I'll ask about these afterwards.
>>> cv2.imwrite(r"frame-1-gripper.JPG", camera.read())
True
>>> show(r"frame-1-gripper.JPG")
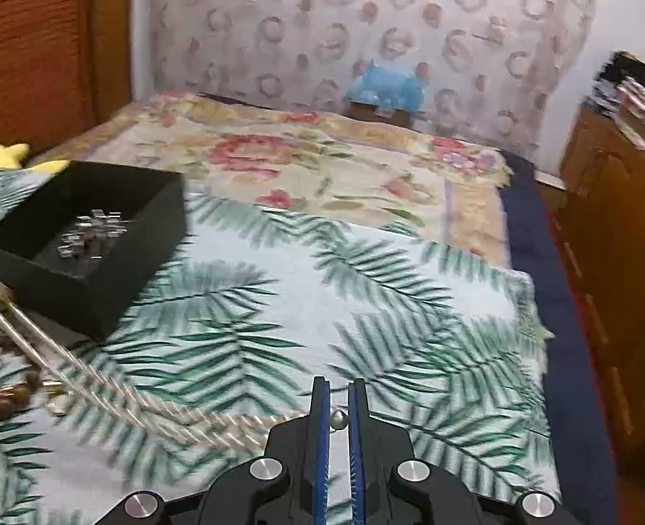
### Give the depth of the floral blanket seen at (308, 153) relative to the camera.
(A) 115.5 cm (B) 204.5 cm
(A) 115.5 cm

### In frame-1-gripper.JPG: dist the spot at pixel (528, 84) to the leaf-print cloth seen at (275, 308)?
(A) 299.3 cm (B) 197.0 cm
(B) 197.0 cm

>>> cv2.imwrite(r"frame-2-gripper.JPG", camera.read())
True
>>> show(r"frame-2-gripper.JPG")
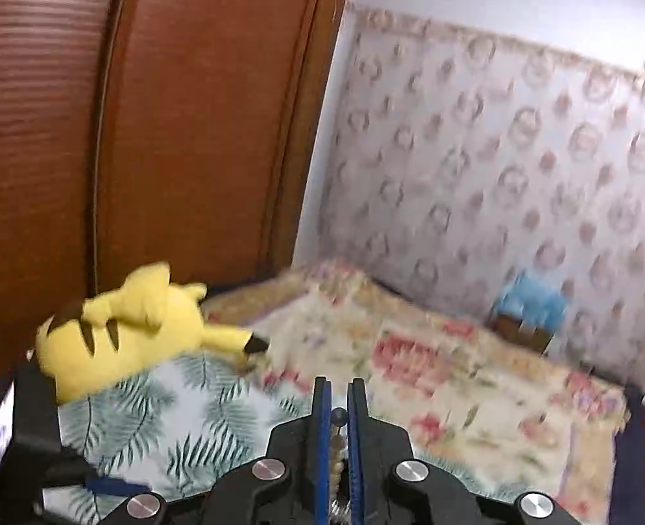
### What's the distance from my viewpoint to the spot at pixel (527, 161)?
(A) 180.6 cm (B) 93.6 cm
(A) 180.6 cm

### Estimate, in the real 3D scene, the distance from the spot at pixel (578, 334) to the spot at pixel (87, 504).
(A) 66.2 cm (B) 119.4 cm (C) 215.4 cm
(C) 215.4 cm

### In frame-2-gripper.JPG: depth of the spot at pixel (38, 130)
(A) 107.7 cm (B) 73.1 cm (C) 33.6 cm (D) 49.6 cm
(B) 73.1 cm

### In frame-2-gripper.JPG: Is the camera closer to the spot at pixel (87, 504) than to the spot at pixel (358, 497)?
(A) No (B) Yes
(A) No

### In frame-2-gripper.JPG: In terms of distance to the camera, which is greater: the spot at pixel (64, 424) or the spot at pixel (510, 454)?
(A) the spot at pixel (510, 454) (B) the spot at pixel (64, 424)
(A) the spot at pixel (510, 454)

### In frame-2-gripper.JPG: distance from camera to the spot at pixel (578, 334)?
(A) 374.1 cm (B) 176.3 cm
(B) 176.3 cm

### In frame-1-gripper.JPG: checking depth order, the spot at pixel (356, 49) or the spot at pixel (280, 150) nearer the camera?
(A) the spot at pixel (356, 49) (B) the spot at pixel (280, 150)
(B) the spot at pixel (280, 150)

